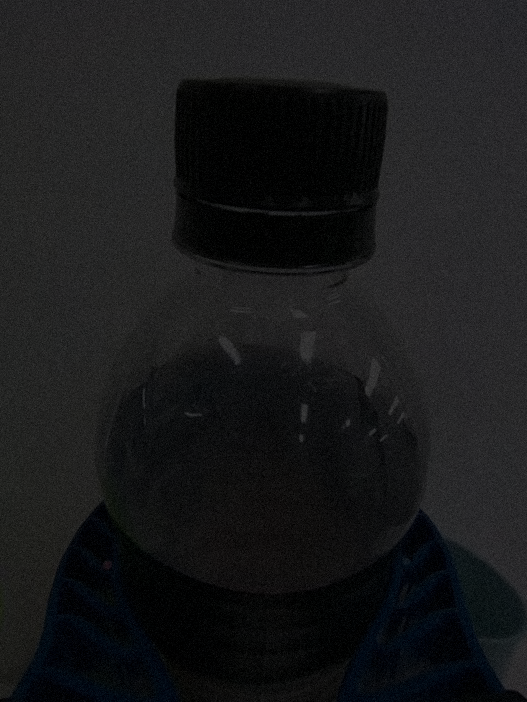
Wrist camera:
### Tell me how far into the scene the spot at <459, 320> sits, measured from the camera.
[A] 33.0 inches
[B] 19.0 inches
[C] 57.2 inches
B

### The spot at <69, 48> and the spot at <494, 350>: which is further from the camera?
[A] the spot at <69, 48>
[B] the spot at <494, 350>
B

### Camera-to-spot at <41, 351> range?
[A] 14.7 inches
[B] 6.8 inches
A

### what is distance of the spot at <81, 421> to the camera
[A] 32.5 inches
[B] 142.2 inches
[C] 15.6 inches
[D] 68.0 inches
C

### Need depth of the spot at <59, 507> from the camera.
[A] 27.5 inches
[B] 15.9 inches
B

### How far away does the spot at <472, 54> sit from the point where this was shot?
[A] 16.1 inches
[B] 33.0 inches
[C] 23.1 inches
A

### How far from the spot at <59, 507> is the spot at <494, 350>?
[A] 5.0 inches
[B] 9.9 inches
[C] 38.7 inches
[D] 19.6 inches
D

